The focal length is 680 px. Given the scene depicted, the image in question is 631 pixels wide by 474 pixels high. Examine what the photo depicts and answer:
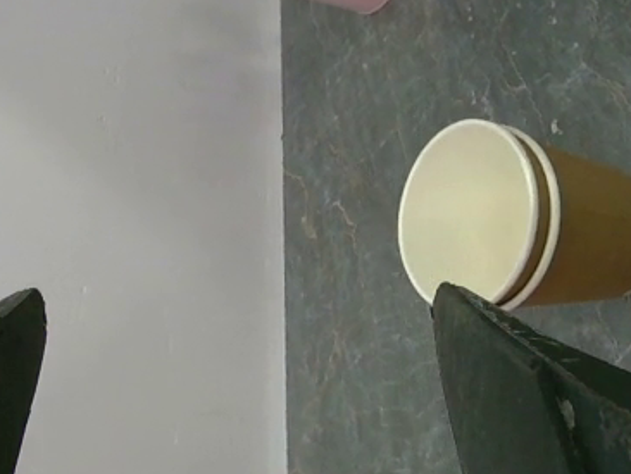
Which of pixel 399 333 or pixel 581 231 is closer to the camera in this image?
pixel 581 231

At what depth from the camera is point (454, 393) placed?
0.144 m

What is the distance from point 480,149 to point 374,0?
1.018 ft

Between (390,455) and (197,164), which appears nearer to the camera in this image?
(390,455)

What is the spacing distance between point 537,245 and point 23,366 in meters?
0.209

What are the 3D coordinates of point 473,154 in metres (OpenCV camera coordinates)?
(0.069, -0.037, 0.307)

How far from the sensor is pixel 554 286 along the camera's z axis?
300 mm

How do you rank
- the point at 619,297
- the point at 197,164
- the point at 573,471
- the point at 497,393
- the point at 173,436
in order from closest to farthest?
the point at 573,471
the point at 497,393
the point at 619,297
the point at 173,436
the point at 197,164

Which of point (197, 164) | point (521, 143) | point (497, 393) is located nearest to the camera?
point (497, 393)

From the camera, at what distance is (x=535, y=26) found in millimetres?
424

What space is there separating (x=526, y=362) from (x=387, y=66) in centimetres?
48.2

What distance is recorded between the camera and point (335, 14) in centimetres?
65.0

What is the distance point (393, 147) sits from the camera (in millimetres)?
546

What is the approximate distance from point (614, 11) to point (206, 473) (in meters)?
0.519

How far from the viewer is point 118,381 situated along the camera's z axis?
63.0 cm

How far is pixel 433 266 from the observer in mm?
325

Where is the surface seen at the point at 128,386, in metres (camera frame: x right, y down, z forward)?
(-0.178, 0.143, 0.633)

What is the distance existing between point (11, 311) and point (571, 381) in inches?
3.84

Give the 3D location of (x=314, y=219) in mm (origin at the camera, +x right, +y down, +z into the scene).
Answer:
(-2, -17, 650)

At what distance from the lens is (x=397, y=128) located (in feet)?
1.782

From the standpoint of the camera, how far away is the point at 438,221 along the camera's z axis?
32.6cm

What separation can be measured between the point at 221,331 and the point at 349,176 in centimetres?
21.3

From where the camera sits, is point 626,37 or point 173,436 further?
point 173,436
